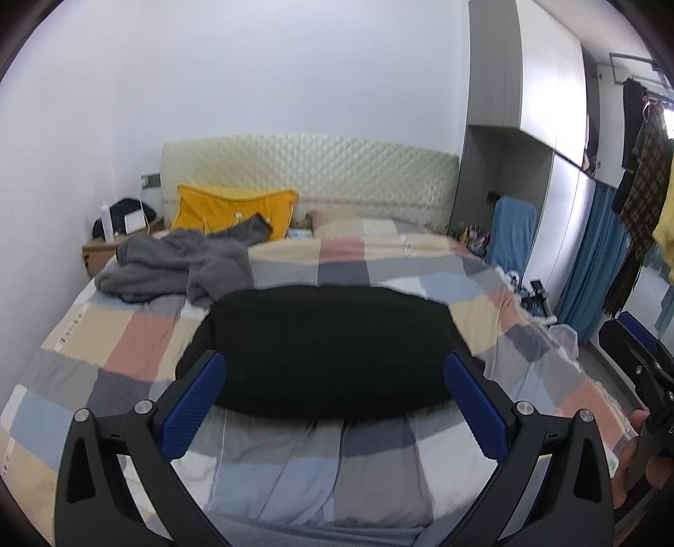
is the yellow pillow further away than 33 inches from cam yes
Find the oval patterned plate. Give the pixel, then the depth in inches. no oval patterned plate in this image
Judging from the image, how far is the checked bed cover at (139, 341) from the spot at (451, 344)? 29.0 inches
Camera distance of the crumpled grey garment? 29.2 inches
Locate a cream padded headboard and estimate the distance from the camera (inches). (311, 172), 51.0 inches
